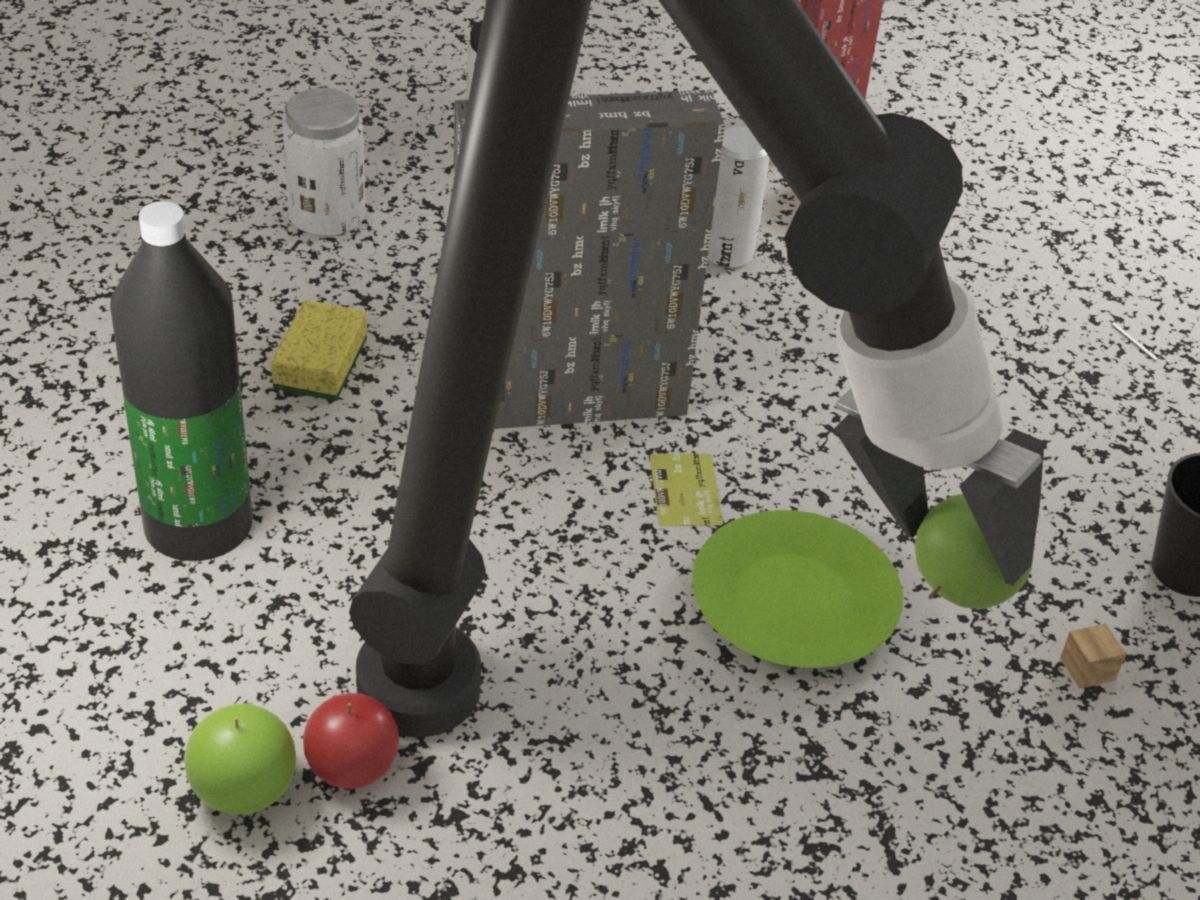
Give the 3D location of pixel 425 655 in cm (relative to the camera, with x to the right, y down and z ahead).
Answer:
(-12.3, 14.5, 132.3)

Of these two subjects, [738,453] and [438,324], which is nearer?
[438,324]

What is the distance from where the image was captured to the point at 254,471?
1.579 meters

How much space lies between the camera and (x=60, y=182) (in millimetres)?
1853

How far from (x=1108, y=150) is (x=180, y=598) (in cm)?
111.7

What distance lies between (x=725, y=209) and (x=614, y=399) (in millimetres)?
251

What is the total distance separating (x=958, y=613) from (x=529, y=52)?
715 mm

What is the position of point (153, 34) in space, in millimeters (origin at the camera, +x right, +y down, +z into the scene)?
(-489, -456, 2057)

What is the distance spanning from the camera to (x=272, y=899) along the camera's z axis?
1.283m

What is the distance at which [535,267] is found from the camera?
151.8 cm

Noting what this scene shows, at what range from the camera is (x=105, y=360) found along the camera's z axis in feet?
5.472

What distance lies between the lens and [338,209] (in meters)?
1.792

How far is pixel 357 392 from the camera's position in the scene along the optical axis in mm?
1659

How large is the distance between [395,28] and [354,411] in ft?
2.076

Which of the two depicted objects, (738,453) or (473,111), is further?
(738,453)

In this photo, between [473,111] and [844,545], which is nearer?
[473,111]

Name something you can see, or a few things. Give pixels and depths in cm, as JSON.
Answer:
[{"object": "box", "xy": [616, 261], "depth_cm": 152.8}, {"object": "can", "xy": [738, 199], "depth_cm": 176.0}]

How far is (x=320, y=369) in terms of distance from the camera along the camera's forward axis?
1629 mm
